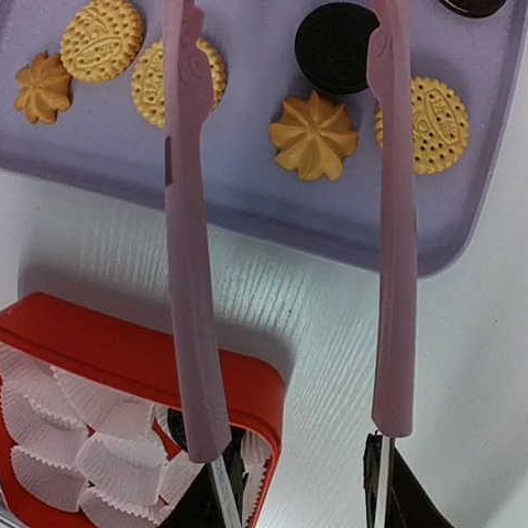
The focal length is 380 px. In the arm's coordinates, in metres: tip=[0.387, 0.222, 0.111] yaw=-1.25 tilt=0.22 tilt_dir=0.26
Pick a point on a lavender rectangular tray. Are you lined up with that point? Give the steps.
Lavender rectangular tray: at (100, 149)
Where the gripper would land: (298, 311)
Offset right in the image: about -0.104 m
Offset up in the image: about 0.093 m
Image right, in the arm's axes = (cos(yaw), sin(yaw)) = (cos(-1.25), sin(-1.25)) = (0.315, -0.949)
Image up, in the arm's axes = (-sin(yaw), cos(yaw)) = (0.949, 0.315)
Move = offset right * image right + offset up * image up = -0.104 * (0.315, -0.949) + 0.093 * (0.949, 0.315) = (0.055, 0.128) m
Target = tip + move = (0.387, 0.222) + (0.055, 0.128) = (0.442, 0.350) m
Length of the move = sqrt(0.055^2 + 0.128^2) = 0.139 m
Lined up (within 0.02 m)? 0.139 >= 0.02, so no
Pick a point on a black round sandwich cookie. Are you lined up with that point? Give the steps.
Black round sandwich cookie: at (332, 35)
Where the gripper would land: (298, 311)
Offset right in the image: about 0.018 m
Offset up in the image: about 0.140 m
Image right, in the arm's axes = (cos(yaw), sin(yaw)) = (cos(-1.25), sin(-1.25)) = (0.315, -0.949)
Image up, in the arm's axes = (-sin(yaw), cos(yaw)) = (0.949, 0.315)
Move = offset right * image right + offset up * image up = 0.018 * (0.315, -0.949) + 0.140 * (0.949, 0.315) = (0.139, 0.027) m
Target = tip + move = (0.387, 0.222) + (0.139, 0.027) = (0.526, 0.249) m
Length of the move = sqrt(0.139^2 + 0.027^2) = 0.142 m
Lined up (within 0.02 m)? 0.142 >= 0.02, so no
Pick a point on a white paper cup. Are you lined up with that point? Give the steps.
White paper cup: at (56, 484)
Where the gripper would land: (298, 311)
Offset right in the image: about -0.193 m
Offset up in the image: about -0.144 m
Image right, in the arm's axes = (cos(yaw), sin(yaw)) = (cos(-1.25), sin(-1.25)) = (0.315, -0.949)
Image up, in the arm's axes = (-sin(yaw), cos(yaw)) = (0.949, 0.315)
Move = offset right * image right + offset up * image up = -0.193 * (0.315, -0.949) + (-0.144) * (0.949, 0.315) = (-0.197, 0.138) m
Target = tip + move = (0.387, 0.222) + (-0.197, 0.138) = (0.190, 0.360) m
Length of the move = sqrt((-0.197)^2 + 0.138^2) = 0.241 m
Lined up (within 0.02 m)? 0.241 >= 0.02, so no
